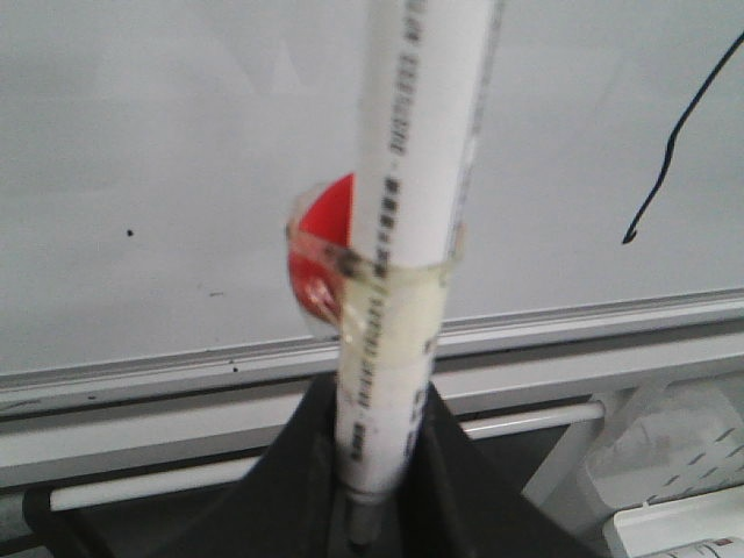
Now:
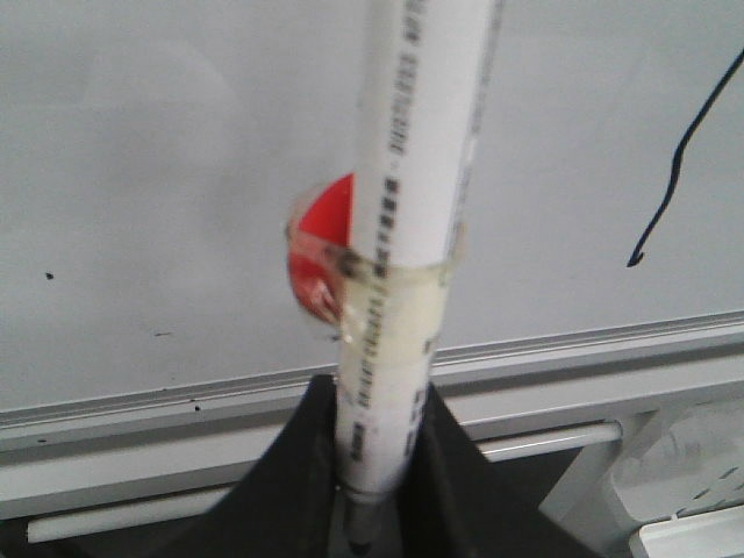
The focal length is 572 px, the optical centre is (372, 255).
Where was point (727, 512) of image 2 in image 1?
[693, 500]
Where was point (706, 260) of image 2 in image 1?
[688, 242]
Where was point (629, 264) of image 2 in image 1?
[623, 241]
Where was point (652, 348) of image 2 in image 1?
[638, 323]
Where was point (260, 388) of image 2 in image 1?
[292, 352]
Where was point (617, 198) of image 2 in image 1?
[618, 180]
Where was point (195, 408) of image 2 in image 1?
[233, 369]
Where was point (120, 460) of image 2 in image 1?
[150, 425]
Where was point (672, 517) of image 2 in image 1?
[644, 505]
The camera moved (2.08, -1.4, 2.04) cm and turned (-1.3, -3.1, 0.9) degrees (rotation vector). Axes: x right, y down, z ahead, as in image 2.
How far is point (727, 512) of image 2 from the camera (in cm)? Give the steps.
Same point in image 1: (693, 500)
Lens distortion: small
With the camera's turn undone = (693, 500) rotated by (1.3, 3.1, -0.9) degrees = (736, 487)
Parallax in y = 487 - 512 = -25 px
Pixels from centre = 487 - 255 = 232 px
Depth = (focal length * move down - pixels from centre * move ahead) / parallax = (572 * (-1.4) - 232 * 2.04) / (-25) = (-800.8 - 473.28) / (-25) = -1274.08 / (-25) = 51.0 cm
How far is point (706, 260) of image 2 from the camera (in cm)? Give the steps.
Same point in image 1: (688, 242)
Lens distortion: small
With the camera's turn undone = (688, 242) rotated by (1.3, 3.1, -0.9) degrees = (730, 223)
Parallax in y = 223 - 260 = -37 px
Pixels from centre = 223 - 255 = -32 px
Depth = (focal length * move down - pixels from centre * move ahead) / parallax = (572 * (-1.4) - (-32) * 2.04) / (-37) = (-800.8 - (-65.28)) / (-37) = -735.52 / (-37) = 19.9 cm
